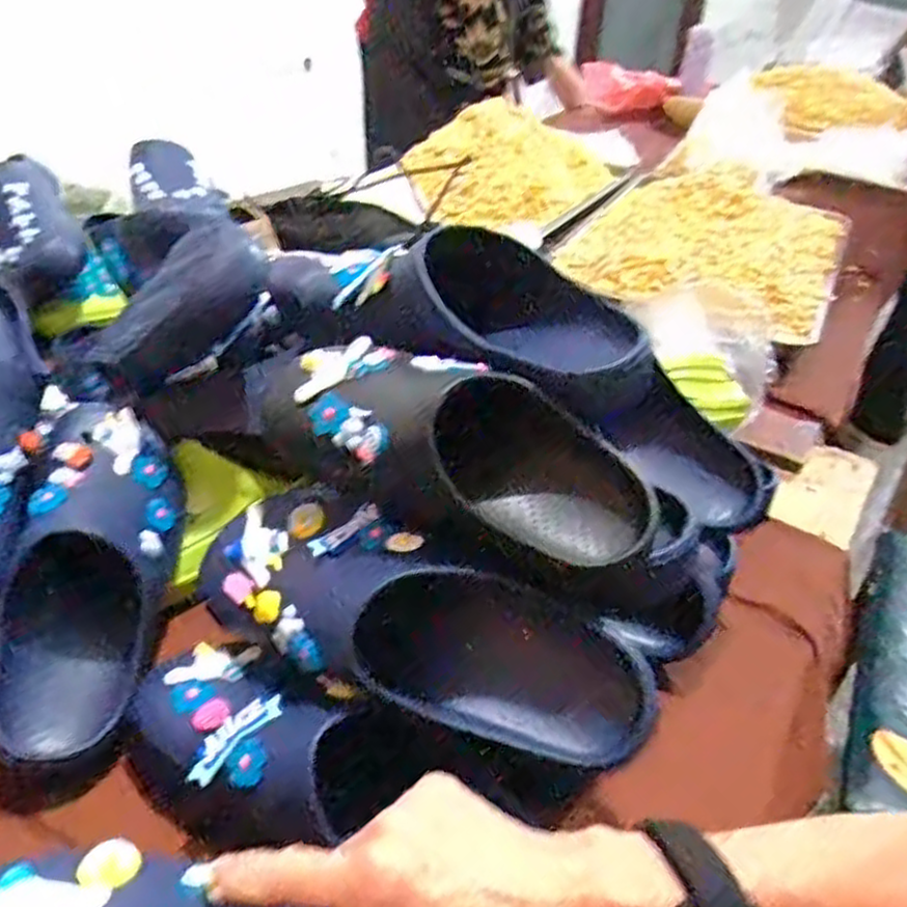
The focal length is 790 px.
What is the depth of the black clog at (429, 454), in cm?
49.1
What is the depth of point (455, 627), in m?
0.440
